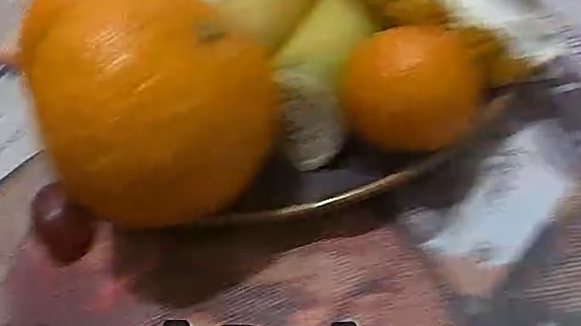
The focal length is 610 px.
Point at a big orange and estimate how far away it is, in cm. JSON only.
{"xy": [152, 104], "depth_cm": 13.2}
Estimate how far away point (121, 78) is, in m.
0.132
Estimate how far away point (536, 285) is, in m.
0.143
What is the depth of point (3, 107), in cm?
26.0
